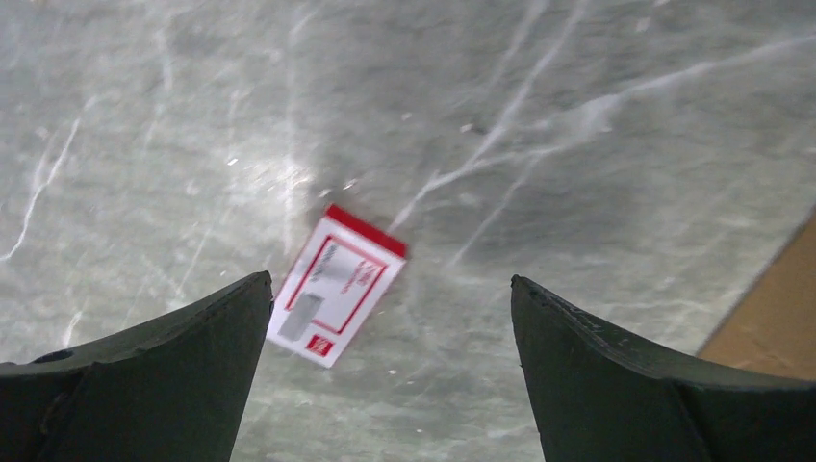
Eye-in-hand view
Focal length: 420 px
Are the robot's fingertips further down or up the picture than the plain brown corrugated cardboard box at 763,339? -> In the picture, the robot's fingertips appear further up.
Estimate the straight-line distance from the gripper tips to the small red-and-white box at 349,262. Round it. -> 1 inch.
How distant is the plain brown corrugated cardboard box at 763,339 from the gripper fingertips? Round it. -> 6 inches.
